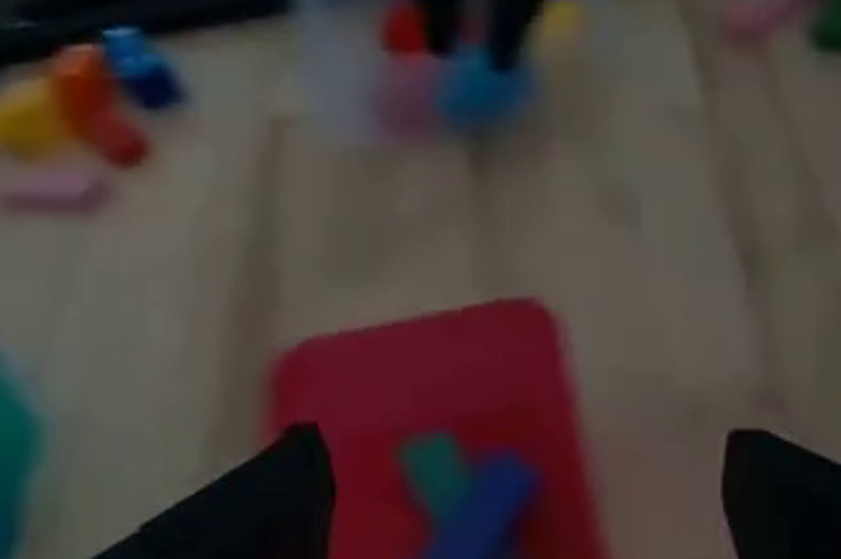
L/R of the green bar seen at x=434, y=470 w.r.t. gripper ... left
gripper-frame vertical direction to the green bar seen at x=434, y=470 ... down
